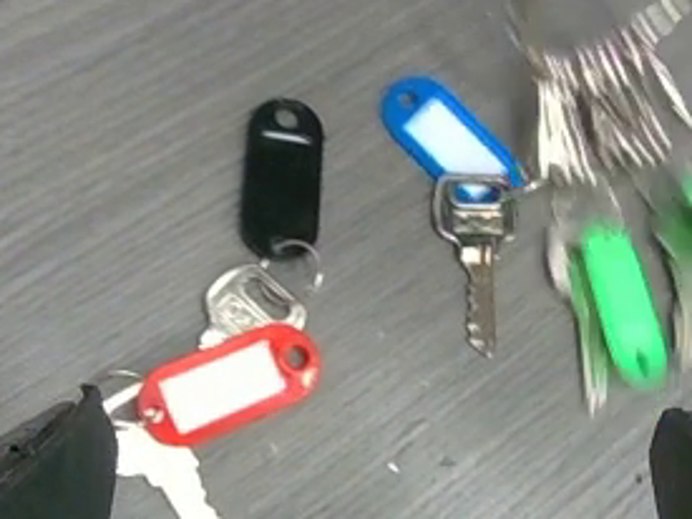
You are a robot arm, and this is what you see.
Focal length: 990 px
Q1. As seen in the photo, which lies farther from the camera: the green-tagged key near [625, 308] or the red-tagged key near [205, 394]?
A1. I think the green-tagged key.

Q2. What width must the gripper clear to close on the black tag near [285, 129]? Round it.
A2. 2 centimeters, roughly.

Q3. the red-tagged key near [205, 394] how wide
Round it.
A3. About 2 centimeters across.

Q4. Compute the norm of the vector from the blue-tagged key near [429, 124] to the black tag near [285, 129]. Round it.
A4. About 4 centimeters, straight-line.

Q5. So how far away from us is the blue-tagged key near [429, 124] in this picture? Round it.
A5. Maybe 29 centimeters.

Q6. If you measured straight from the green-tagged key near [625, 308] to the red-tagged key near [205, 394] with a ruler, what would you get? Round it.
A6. I'd say 12 centimeters.

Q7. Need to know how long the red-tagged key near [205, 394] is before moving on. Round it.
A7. Best guess, 5 centimeters.

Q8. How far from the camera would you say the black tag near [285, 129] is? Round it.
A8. Roughly 28 centimeters from the viewpoint.

